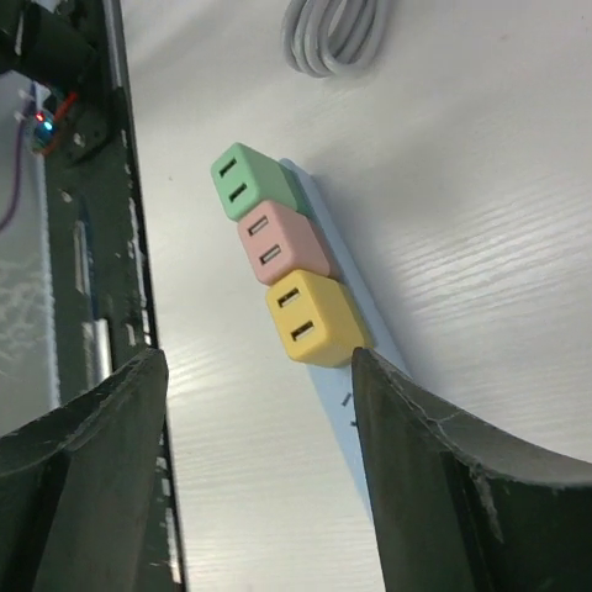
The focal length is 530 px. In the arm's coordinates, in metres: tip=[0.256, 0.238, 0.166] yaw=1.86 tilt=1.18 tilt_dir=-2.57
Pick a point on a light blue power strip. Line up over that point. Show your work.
Light blue power strip: pixel (332, 379)
Spot straight below the gripper: (427, 382)
Offset right in the picture ≈ -0.042 m
Offset up in the picture ≈ 0.002 m
Picture right, in the arm's axes = (cos(yaw), sin(yaw)) = (cos(1.86), sin(1.86)) = (-0.285, 0.958)
Picture up, in the arm's axes = (-sin(yaw), cos(yaw)) = (-0.958, -0.285)
Move = offset right × picture right + offset up × picture up = -0.042 × (-0.285, 0.958) + 0.002 × (-0.958, -0.285) = (0.010, -0.041) m
New position = tip + move = (0.256, 0.238) + (0.010, -0.041) = (0.266, 0.197) m
Length of the move = √(0.010² + (-0.041)²) = 0.042 m
Lined up already (within 0.02 m)? 0.042 ≥ 0.02, so no
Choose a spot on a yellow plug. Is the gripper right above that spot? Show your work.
Yellow plug: pixel (313, 311)
Spot straight below the gripper: (427, 382)
Offset right in the picture ≈ -0.028 m
Offset up in the picture ≈ 0.029 m
Picture right, in the arm's axes = (cos(yaw), sin(yaw)) = (cos(1.86), sin(1.86)) = (-0.285, 0.958)
Picture up, in the arm's axes = (-sin(yaw), cos(yaw)) = (-0.958, -0.285)
Move = offset right × picture right + offset up × picture up = -0.028 × (-0.285, 0.958) + 0.029 × (-0.958, -0.285) = (-0.020, -0.035) m
New position = tip + move = (0.256, 0.238) + (-0.020, -0.035) = (0.236, 0.203) m
Length of the move = √((-0.020)² + (-0.035)²) = 0.040 m
Lined up (within 0.02 m)? 0.040 ≥ 0.02, so no
